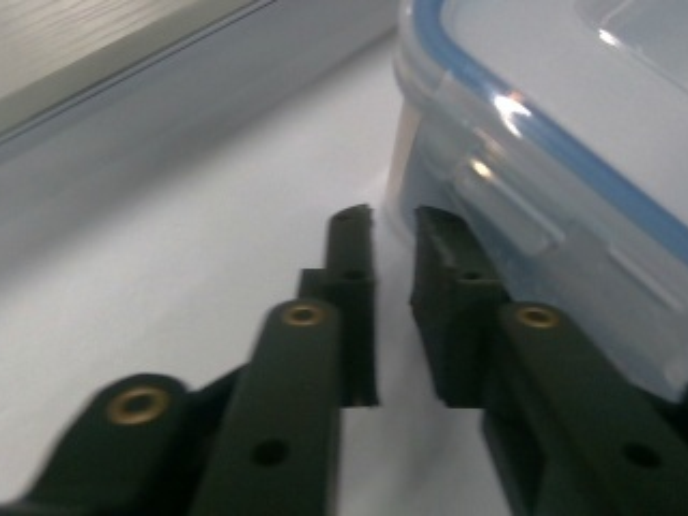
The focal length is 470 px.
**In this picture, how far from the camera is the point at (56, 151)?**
14.4 cm

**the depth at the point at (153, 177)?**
14.2 cm

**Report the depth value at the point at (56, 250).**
13.1 cm

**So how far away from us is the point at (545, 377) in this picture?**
6.2 cm

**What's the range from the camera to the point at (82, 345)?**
12.1 cm

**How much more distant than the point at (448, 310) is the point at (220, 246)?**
5.3 cm

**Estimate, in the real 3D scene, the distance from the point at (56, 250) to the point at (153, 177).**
3.3 cm

